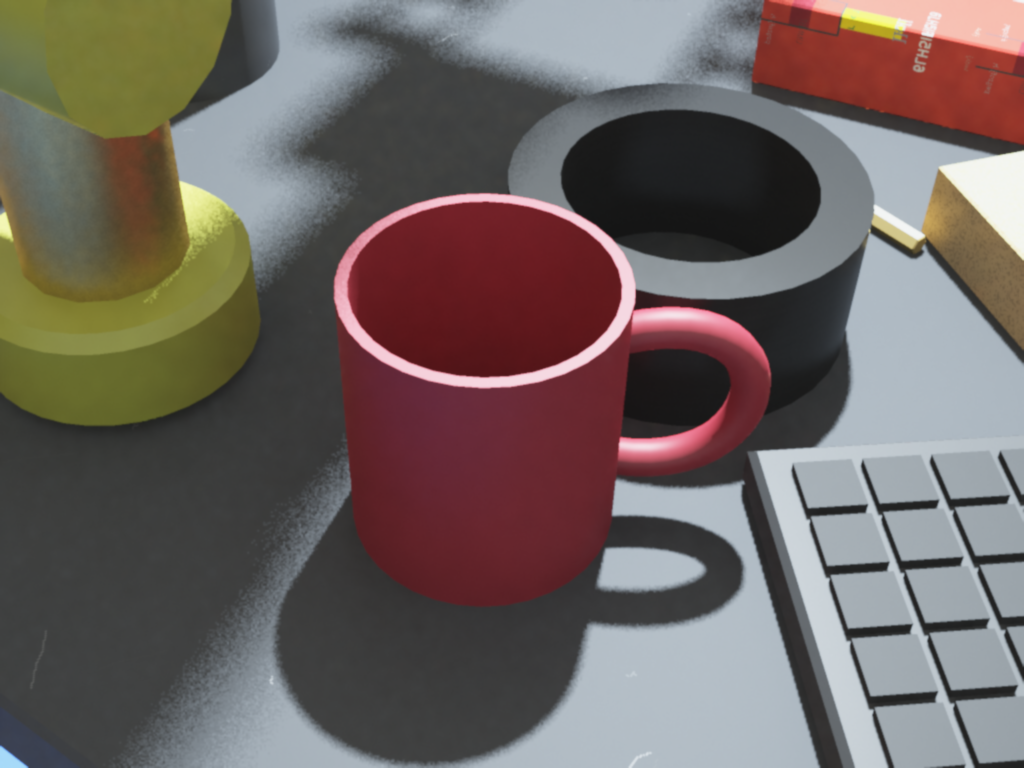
Comparing point (474, 290) with point (871, 63), the object at greater depth is point (871, 63).
Between the mug at (512, 445) and point (1021, 136), the nearer to the camera turns out to be the mug at (512, 445).
The z-distance from the camera to point (499, 257) is 37 cm.
Of the two, point (388, 209) and point (10, 411), the one nearest the camera is point (10, 411).
From where the picture was taken, point (460, 367) is about 39 cm away.
The 3D distance between the mug at (512, 445) and point (388, 209) comes to 18 cm.
